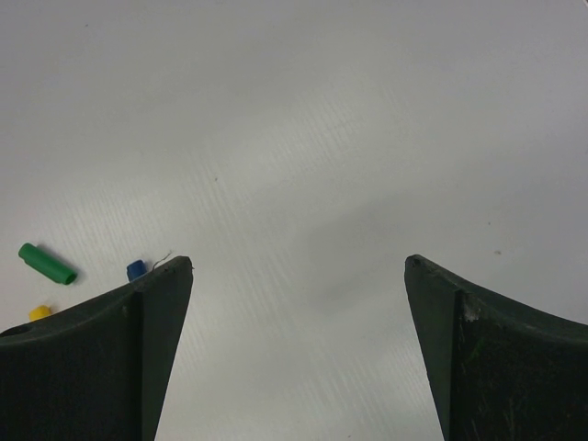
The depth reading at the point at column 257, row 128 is 26.0 cm.
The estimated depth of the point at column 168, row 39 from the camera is 27.1 cm.
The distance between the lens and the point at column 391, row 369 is 23.8 cm.
